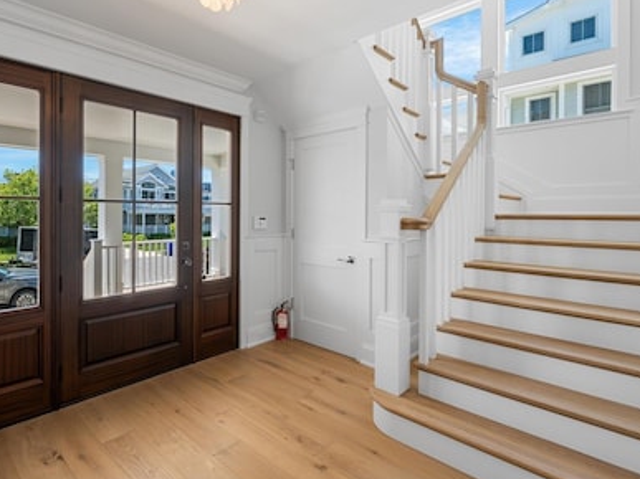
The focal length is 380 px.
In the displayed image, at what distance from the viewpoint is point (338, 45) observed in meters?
2.81

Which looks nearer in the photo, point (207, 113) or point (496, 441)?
point (496, 441)

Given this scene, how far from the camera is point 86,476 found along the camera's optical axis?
1.76 m

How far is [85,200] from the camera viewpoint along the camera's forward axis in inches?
91.4

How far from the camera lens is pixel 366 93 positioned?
10.2ft

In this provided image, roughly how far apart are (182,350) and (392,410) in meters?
1.71

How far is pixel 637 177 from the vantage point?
144 inches

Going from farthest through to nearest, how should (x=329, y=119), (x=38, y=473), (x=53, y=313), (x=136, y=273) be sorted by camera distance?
(x=329, y=119) > (x=136, y=273) > (x=53, y=313) > (x=38, y=473)

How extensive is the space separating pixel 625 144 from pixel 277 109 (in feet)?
9.79

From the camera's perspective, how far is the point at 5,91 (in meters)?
1.92

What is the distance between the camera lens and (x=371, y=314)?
11.1ft

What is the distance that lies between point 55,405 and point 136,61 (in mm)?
2397

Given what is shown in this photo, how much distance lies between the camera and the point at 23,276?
2.08m

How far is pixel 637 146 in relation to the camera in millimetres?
3634

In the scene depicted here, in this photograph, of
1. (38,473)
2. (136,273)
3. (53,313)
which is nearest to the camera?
(38,473)

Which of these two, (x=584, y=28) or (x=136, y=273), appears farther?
(x=584, y=28)

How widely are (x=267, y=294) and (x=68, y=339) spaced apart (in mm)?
1841

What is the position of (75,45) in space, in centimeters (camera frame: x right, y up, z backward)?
(-160, 126, -215)

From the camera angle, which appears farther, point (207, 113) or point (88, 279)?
point (207, 113)

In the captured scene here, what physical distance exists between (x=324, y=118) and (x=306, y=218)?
38.1 inches

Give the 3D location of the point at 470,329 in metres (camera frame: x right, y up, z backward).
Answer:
(0.83, -0.51, -2.47)

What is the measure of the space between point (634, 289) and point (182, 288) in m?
2.85

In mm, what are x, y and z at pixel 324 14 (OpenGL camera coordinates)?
(7, 1422, -2341)
